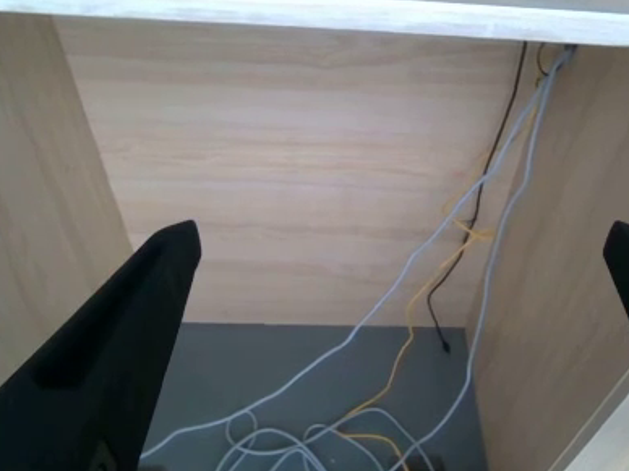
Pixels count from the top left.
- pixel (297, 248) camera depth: 1149 mm.
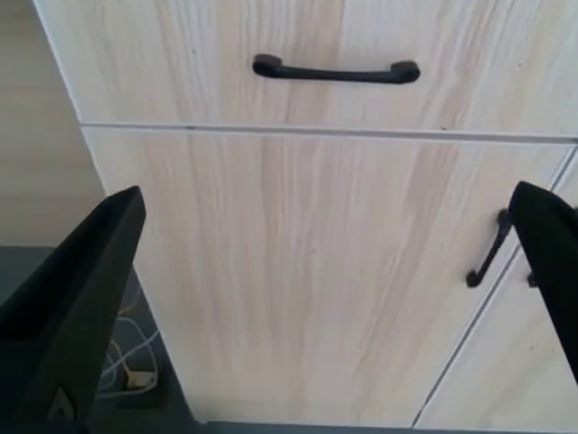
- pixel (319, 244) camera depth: 564 mm.
